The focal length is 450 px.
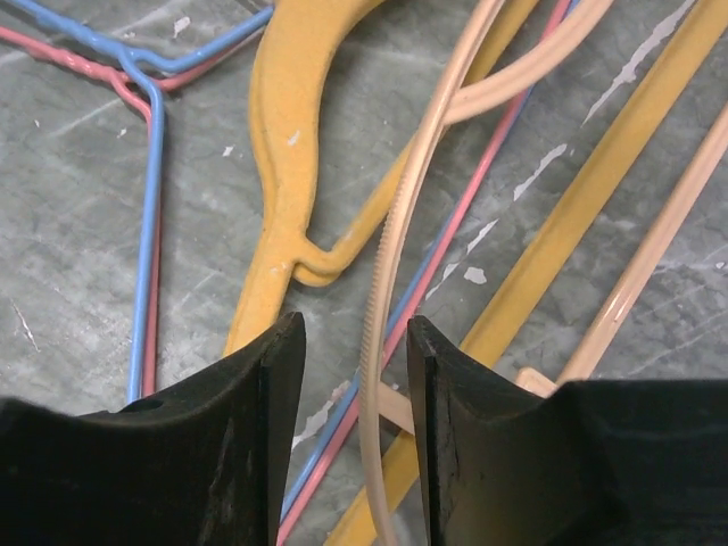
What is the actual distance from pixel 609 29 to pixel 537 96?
4.1 cm

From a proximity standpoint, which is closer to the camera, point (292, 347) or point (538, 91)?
point (292, 347)

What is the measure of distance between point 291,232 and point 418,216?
51 mm

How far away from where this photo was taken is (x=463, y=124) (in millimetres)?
173

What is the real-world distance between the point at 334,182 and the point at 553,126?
0.090 metres

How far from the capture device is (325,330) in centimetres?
17.1

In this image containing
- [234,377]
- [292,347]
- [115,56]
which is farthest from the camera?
[115,56]

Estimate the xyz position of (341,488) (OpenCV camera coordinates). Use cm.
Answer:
(-1.2, 8.5, 17.3)

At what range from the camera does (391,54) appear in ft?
0.558

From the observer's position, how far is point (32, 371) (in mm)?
162

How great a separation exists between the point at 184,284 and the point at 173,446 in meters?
0.121

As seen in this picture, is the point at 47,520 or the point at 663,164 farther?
the point at 663,164

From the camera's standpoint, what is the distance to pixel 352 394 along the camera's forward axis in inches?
6.77

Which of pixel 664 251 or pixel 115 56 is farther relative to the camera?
pixel 664 251

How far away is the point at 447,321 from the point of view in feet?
0.575

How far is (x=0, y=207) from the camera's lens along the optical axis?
0.523 feet

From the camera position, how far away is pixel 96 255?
0.534 feet

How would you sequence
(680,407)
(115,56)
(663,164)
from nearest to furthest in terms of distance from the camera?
(680,407)
(115,56)
(663,164)

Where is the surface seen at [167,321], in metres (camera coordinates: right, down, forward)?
(-0.076, 0.019, 0.166)

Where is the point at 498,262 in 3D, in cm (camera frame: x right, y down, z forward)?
(5.0, -0.3, 17.6)

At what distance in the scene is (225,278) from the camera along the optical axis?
0.167m

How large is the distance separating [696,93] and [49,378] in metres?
0.277
